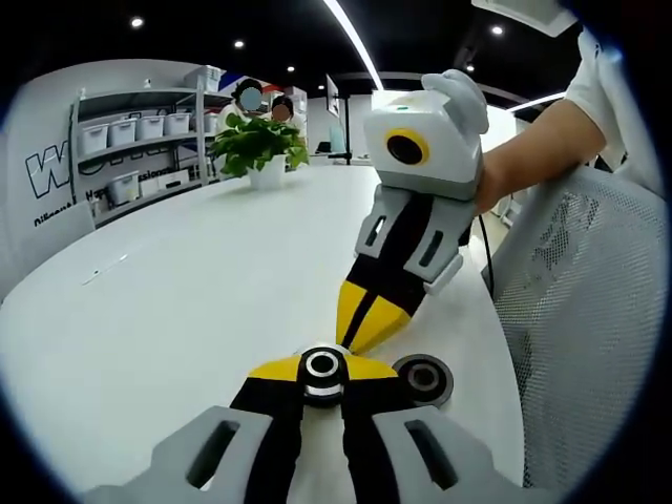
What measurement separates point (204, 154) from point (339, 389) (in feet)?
8.644

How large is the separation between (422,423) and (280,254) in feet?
0.868

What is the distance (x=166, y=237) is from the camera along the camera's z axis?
0.367 meters

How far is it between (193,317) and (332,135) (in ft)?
6.784

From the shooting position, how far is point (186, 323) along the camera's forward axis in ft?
0.543

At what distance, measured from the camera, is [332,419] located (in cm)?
10.2

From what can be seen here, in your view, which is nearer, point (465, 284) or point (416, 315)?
point (416, 315)

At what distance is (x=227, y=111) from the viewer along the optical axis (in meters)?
1.210

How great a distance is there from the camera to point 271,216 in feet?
1.490

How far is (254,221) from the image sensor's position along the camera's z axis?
1.417 feet

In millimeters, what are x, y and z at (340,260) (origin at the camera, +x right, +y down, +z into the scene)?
(11, 7, 276)

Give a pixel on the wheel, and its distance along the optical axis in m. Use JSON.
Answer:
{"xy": [322, 370], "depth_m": 0.118}

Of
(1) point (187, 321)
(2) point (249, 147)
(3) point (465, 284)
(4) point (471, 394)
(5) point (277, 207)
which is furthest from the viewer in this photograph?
(2) point (249, 147)

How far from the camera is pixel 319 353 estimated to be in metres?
0.124

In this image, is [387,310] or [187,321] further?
[187,321]

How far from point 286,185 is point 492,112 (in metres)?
6.107

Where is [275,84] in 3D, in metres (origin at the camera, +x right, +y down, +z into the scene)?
(-1.168, -3.544, 3.500)

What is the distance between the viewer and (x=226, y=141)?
625 millimetres
